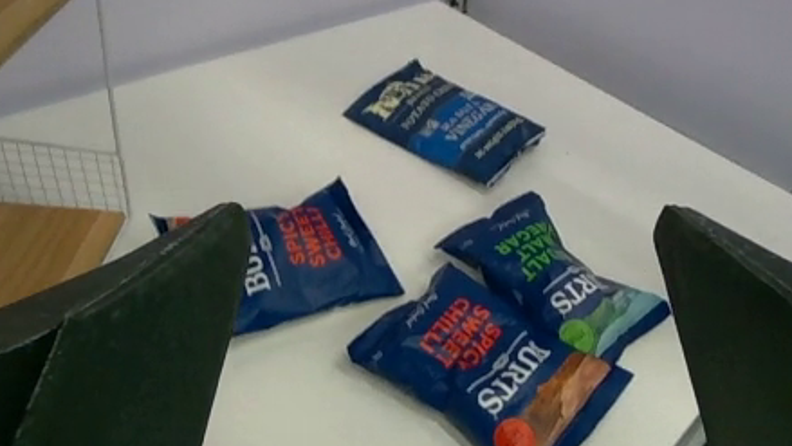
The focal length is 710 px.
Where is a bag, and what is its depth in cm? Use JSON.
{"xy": [518, 392], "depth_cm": 52.6}
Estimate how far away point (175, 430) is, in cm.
11.0
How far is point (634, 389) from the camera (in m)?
0.597
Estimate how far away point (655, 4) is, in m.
1.011
